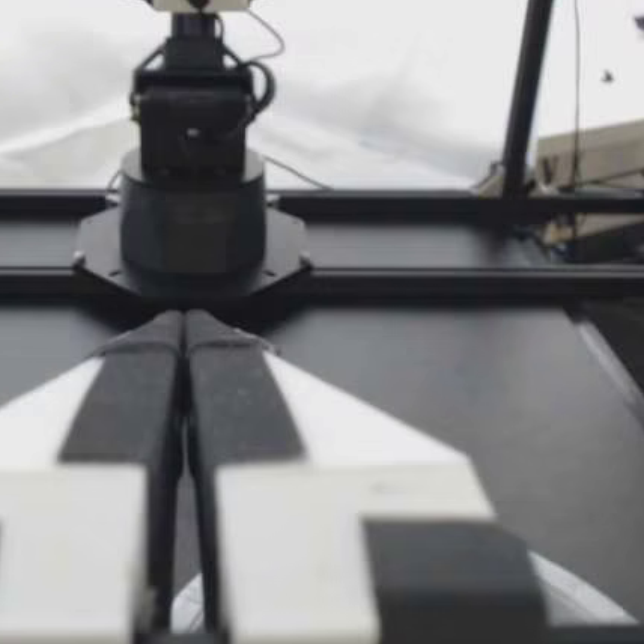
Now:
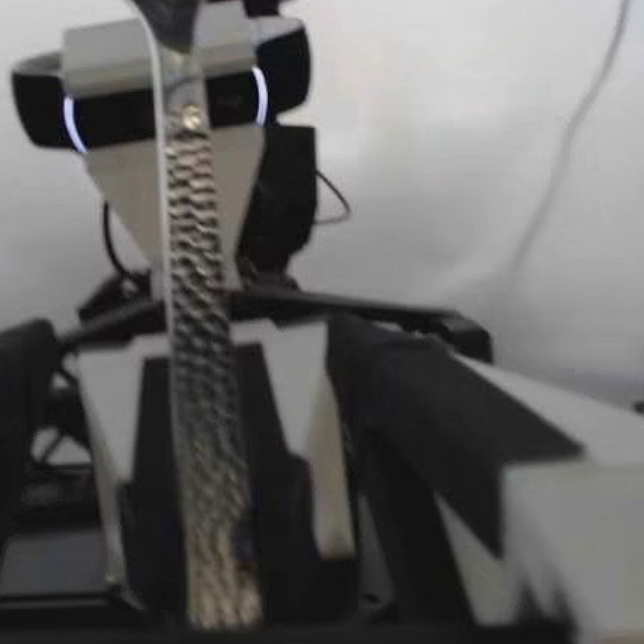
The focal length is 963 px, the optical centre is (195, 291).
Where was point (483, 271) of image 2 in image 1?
[385, 59]
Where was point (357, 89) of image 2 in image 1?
out of view
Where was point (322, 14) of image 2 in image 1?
out of view
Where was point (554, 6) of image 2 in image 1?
out of view
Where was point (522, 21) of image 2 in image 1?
out of view
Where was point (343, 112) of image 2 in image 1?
out of view
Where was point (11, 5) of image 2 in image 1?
out of view
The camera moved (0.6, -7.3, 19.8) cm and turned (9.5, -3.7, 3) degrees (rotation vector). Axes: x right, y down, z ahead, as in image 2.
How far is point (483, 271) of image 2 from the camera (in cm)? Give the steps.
Same point in image 1: (385, 59)
Lens distortion: small
Corrected for the turn = (385, 59) rotated by (-9.5, 3.7, -3) degrees = (436, 210)
Disparity in y = 210 - 271 = -61 px
Pixels from centre = 210 - 291 = -81 px
Depth = (focal length · move down - pixels from centre · move ahead) / disparity = (963 · (-7.3) - (-81) · 19.8) / (-61) = (-7029.9 - (-1603.8)) / (-61) = -5426.1 / (-61) = 89.0 cm
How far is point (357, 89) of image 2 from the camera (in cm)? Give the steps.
Same point in image 1: out of view, so can't triangulate
Depth by eye ≈ 84.3 cm
